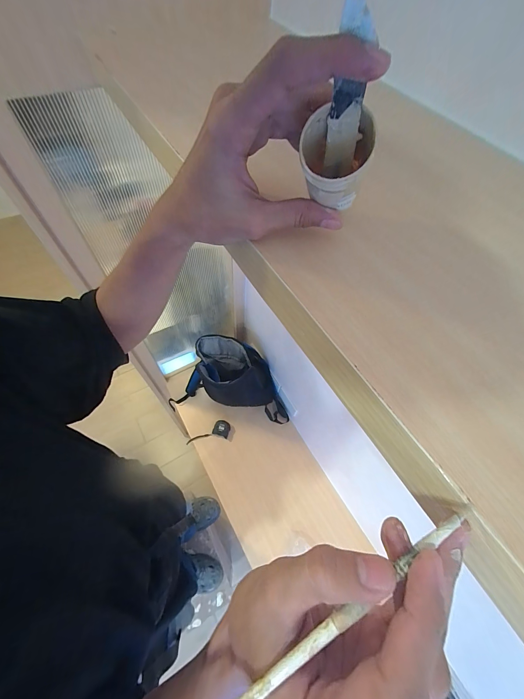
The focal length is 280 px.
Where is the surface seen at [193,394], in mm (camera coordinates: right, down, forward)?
(-295, 193, 1199)

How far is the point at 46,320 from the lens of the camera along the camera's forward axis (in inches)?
11.41

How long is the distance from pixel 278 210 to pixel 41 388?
0.33 m

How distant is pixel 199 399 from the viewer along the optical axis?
47.13 inches

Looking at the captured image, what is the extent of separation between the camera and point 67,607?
0.930ft

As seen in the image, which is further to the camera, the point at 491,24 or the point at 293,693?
the point at 491,24

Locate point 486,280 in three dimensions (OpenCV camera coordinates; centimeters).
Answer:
(16.3, -5.0, 20.1)

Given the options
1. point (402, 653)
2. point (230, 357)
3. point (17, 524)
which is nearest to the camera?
point (402, 653)

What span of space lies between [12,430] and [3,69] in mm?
464

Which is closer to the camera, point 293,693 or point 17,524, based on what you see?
point 293,693

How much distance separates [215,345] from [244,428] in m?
0.37

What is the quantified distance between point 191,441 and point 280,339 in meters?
0.55

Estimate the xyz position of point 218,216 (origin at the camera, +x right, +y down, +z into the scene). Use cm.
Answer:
(-3.0, -9.0, 18.8)

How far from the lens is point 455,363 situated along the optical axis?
161 mm

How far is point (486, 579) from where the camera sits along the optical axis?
138mm

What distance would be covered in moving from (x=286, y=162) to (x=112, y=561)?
1.473 feet

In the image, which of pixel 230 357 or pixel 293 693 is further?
pixel 230 357

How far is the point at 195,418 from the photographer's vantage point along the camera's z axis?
1.16m

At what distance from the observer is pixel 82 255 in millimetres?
594

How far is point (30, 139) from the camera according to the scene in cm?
43.4

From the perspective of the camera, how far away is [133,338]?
1.132 ft

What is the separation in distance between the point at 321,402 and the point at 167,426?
1.25 m

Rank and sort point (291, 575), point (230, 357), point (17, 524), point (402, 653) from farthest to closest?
point (230, 357)
point (17, 524)
point (291, 575)
point (402, 653)
